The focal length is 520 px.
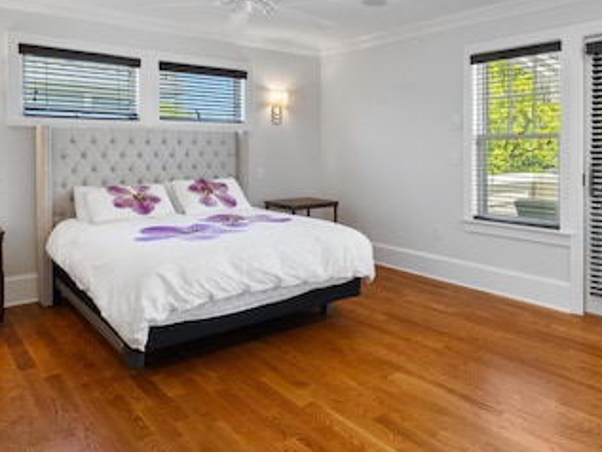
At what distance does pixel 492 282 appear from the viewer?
14.9 ft

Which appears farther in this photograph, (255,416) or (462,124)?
(462,124)

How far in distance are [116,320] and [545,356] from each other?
2547mm

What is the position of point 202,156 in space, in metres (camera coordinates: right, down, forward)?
(-0.96, -0.74, 5.53)

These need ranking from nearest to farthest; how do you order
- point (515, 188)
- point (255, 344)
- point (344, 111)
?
point (255, 344) → point (515, 188) → point (344, 111)

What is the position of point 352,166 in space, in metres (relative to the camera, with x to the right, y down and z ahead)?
(0.63, -0.71, 6.02)

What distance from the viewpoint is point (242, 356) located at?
3498 mm

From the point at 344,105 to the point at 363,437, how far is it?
4.27m

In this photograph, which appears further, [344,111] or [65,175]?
[344,111]

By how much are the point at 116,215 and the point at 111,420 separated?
216 cm

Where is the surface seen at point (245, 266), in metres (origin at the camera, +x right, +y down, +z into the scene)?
(-0.31, 0.23, 3.36)

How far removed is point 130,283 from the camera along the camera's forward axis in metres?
3.13

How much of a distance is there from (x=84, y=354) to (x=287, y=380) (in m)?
1.39

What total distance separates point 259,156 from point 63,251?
2.39m

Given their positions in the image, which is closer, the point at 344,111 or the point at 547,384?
the point at 547,384

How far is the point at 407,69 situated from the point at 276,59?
1.61 m

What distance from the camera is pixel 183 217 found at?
189 inches

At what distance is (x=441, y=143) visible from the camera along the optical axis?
16.0ft

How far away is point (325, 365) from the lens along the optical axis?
3.27m

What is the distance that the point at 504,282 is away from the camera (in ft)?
14.6

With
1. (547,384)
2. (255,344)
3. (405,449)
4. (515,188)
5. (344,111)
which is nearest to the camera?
(405,449)

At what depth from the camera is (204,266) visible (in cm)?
322

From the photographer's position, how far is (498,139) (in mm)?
4406
